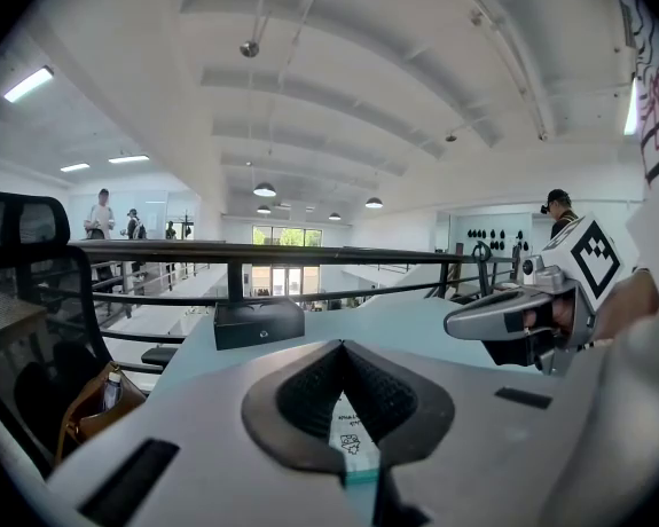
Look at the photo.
Prompt: What distance is the point at (485, 237) from the camera at?
Response: 4.4 m

Prompt: Can you tell how far the point at (400, 327) is from the camera?
Response: 0.6 m

Prompt: Guess how far the point at (203, 188) is from the lens.
Response: 3.8 m

Prompt: how far between the point at (485, 237) and the point at (218, 142)
Response: 8.4 m

Prompt: Estimate the real-world distance between the point at (496, 222) and the point at (400, 327).
Response: 6.4 m

Prompt: Depth check: is the point at (218, 142) in front of the point at (465, 337) from the camera's point of view? (Y/N)
Response: N

Prompt: Need depth of the point at (496, 222) from the camera.
Response: 4.1 m

Prompt: Tell me the distance from the viewpoint to the point at (476, 141).
Response: 2.8 m

